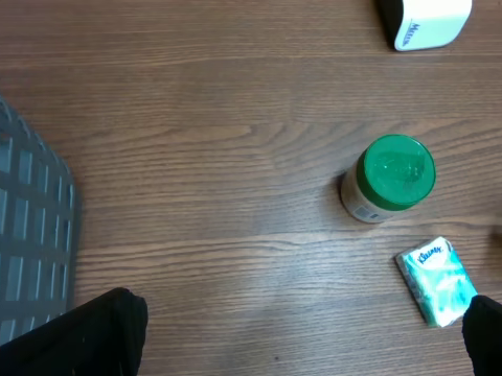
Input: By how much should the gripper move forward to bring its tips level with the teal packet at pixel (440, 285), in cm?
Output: 18.0 cm
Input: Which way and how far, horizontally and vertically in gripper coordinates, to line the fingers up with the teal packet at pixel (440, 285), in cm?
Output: right by 13.2 cm and down by 15.4 cm
